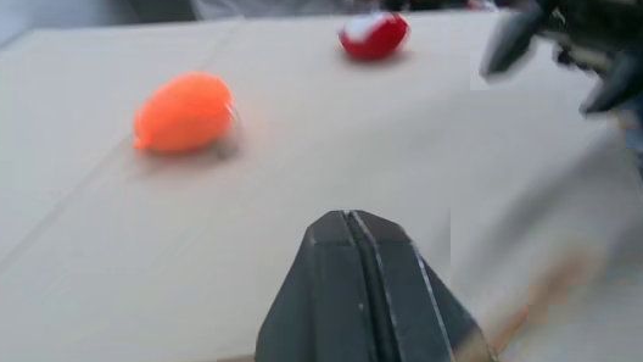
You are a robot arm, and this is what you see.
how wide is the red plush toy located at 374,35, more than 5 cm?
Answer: yes
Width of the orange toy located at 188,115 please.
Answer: approx. 8 cm
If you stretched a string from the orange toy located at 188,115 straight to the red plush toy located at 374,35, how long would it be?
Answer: approx. 23 cm
